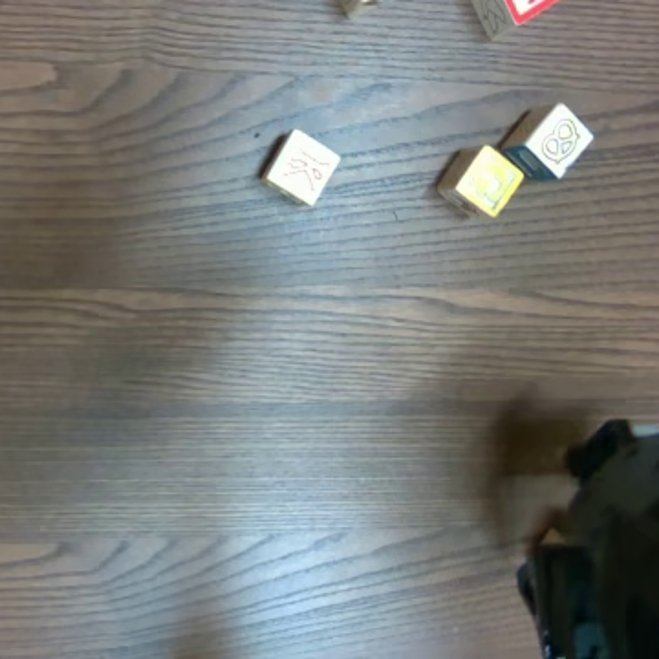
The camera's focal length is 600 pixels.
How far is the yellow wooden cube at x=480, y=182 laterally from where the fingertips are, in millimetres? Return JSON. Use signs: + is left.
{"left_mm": -113}
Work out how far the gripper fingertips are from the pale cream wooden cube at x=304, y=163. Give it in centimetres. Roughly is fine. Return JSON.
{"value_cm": 25}
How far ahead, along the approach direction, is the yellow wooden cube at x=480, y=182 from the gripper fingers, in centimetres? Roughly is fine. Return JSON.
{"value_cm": 26}
